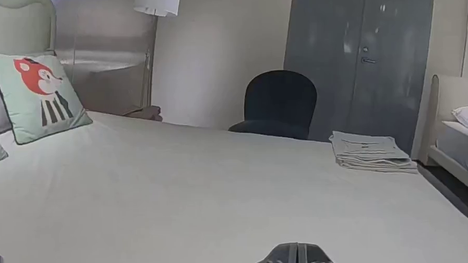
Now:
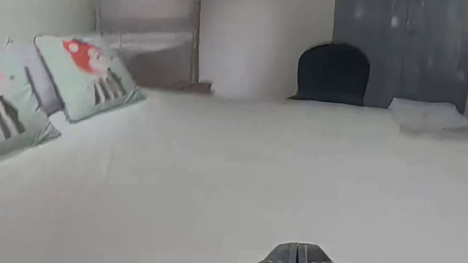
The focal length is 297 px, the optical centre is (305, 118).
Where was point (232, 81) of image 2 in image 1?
[181, 107]
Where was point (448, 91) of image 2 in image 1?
[397, 119]
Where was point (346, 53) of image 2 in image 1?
[293, 83]
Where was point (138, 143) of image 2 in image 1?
[79, 168]
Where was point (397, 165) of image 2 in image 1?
[327, 198]
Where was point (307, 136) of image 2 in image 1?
[242, 167]
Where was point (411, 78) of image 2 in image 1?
[361, 105]
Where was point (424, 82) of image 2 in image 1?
[374, 109]
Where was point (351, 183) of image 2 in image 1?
[277, 216]
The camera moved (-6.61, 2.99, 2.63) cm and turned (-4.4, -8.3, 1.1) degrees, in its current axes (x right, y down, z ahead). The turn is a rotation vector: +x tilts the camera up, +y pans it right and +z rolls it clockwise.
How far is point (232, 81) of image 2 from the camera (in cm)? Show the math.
Same point in image 1: (181, 107)
Lens distortion: too large to triangulate
Depth ~ 289.0 cm
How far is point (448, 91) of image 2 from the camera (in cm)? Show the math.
Same point in image 1: (397, 119)
Lens distortion: too large to triangulate
Depth ~ 277.1 cm
